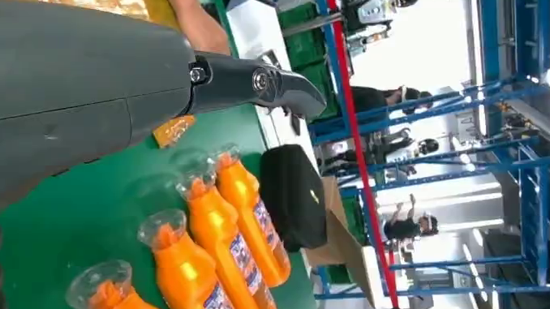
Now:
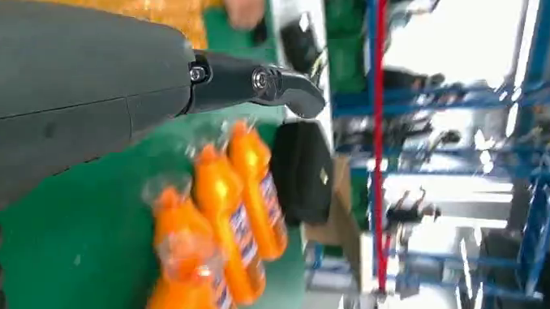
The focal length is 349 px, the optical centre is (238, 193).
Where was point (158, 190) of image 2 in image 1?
[154, 228]
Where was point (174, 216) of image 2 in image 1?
[172, 252]
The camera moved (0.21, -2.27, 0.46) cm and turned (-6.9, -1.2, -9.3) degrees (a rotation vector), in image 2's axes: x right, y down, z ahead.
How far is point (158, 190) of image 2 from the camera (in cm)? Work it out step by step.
In image 1: (154, 228)
Lens distortion: small
Without the rotation = (154, 228) rotated by (6.9, 1.2, 9.3) degrees = (161, 173)
Disparity in y = 173 - 190 = -17 px
Pixels from centre = 173 - 193 = -20 px
Depth = (focal length × move down - pixels from centre × move ahead) / disparity = (349 × (-2.27) - (-20) × 0.46) / (-17) = (-792.23 - (-9.2)) / (-17) = -783.03 / (-17) = 46.1 cm
